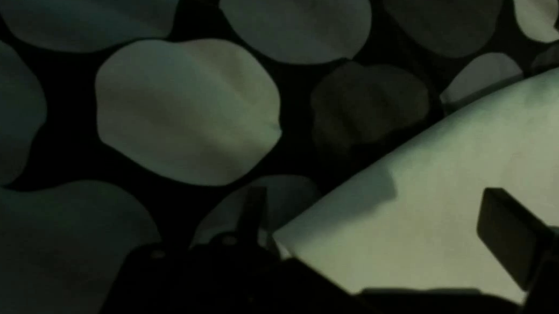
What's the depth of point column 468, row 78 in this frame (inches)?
9.3 inches

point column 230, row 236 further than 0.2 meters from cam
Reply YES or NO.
NO

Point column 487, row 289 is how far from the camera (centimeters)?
25.4 centimeters

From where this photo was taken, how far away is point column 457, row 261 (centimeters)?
23.0 centimeters

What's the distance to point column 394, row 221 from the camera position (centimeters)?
19.8 centimeters

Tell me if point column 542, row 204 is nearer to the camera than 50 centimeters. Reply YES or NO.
YES

